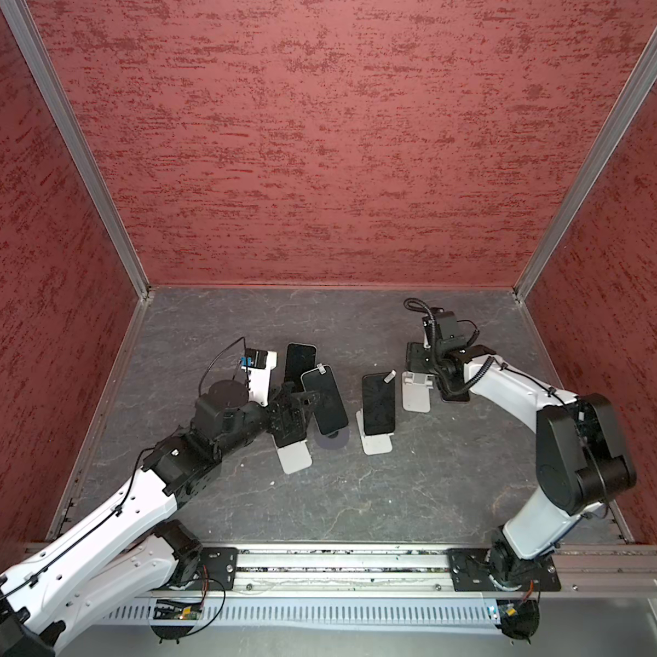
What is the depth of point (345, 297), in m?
1.220
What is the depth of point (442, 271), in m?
1.219
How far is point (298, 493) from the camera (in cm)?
85.2
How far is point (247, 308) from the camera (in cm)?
118.6
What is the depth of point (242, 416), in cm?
57.0
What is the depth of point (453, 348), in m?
0.749
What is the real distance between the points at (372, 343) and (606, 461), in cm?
65.9
